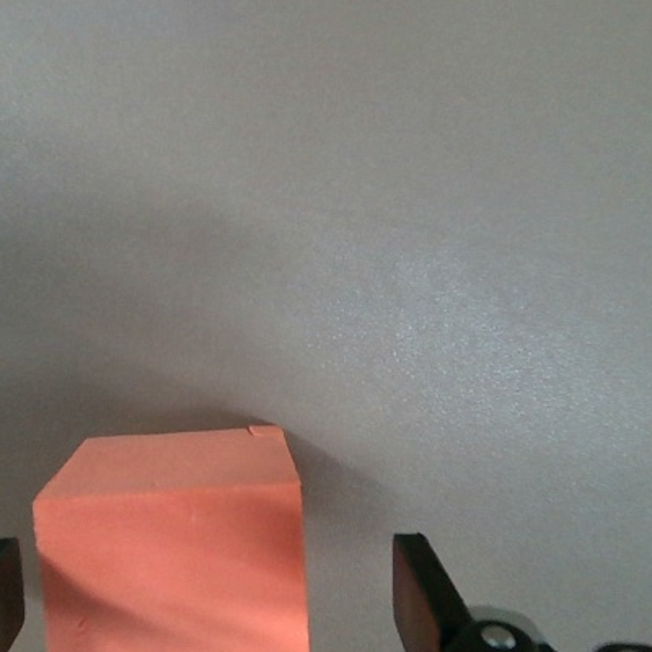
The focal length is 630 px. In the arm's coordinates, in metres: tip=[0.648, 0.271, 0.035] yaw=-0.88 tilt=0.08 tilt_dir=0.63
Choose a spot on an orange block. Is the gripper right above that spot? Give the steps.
Orange block: at (175, 564)
Going straight down, the gripper lands at: (208, 543)
Offset right in the image ~ -0.007 m
Offset up in the image ~ 0.003 m
Image right, in the arm's axes = (cos(yaw), sin(yaw)) = (cos(-0.88), sin(-0.88)) = (0.637, -0.771)
Image up, in the arm's axes = (-sin(yaw), cos(yaw)) = (0.771, 0.637)
Move = offset right * image right + offset up * image up = -0.007 * (0.637, -0.771) + 0.003 * (0.771, 0.637) = (-0.002, 0.007) m
New position = tip + move = (0.648, 0.271) + (-0.002, 0.007) = (0.646, 0.278) m
Length of the move = sqrt((-0.002)**2 + 0.007**2) = 0.007 m
Lined up (within 0.02 m)? 0.007 < 0.02, so yes
